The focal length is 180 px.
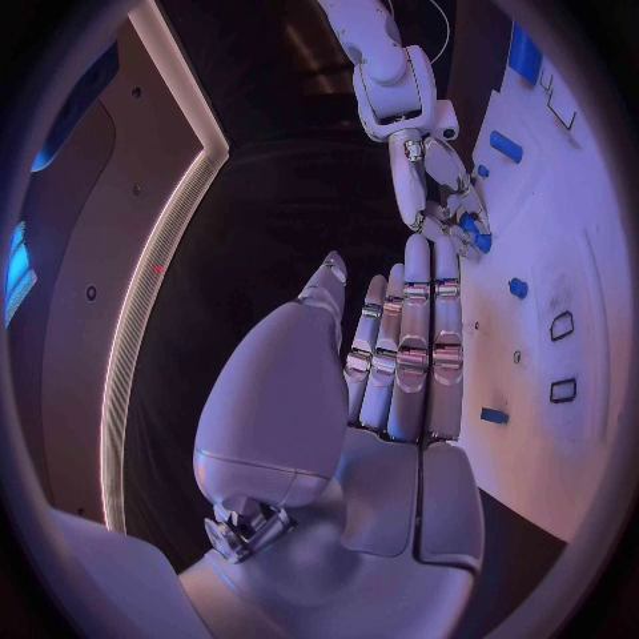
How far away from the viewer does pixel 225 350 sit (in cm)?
72.2

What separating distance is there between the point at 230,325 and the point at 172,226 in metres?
0.75

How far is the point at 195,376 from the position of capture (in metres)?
0.72

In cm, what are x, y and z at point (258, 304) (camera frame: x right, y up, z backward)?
(-26.7, 5.6, -73.2)

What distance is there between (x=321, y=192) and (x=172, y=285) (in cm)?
95.2

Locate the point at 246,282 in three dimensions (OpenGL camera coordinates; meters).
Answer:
(-0.337, 0.135, -0.761)

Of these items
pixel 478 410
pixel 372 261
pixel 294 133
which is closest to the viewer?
pixel 478 410

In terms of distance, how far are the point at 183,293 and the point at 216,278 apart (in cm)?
25.6

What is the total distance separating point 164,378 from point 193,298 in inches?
15.95

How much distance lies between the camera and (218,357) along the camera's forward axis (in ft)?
2.37

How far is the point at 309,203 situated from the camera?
0.78 metres

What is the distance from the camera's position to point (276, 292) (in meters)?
0.73

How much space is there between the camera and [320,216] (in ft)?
2.49

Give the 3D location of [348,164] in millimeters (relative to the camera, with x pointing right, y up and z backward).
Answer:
(129, 641, -793)

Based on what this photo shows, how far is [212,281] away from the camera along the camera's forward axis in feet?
2.62

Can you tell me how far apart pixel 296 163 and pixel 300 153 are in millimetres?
68

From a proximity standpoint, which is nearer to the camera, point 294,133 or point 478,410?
point 478,410

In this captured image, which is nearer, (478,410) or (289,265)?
(478,410)

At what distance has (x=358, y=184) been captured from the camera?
76.0 centimetres

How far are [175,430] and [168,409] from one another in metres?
0.10

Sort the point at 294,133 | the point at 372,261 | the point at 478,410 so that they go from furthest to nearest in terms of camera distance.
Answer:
1. the point at 294,133
2. the point at 372,261
3. the point at 478,410

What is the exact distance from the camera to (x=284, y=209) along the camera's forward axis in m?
0.80
